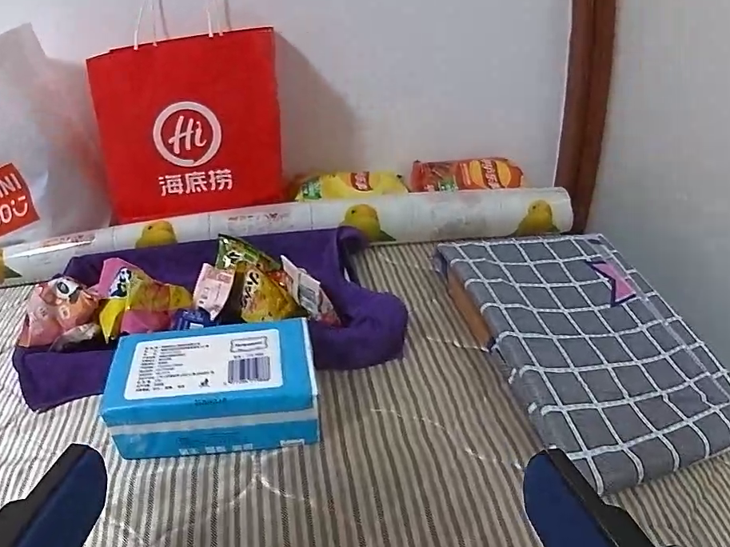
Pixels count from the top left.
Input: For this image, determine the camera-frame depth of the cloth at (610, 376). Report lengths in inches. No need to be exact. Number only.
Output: 14
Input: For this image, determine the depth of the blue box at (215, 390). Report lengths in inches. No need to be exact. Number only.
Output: 13
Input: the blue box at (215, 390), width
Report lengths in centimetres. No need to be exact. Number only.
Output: 10
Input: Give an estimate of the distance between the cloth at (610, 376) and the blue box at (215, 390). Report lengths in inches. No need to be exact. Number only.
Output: 13
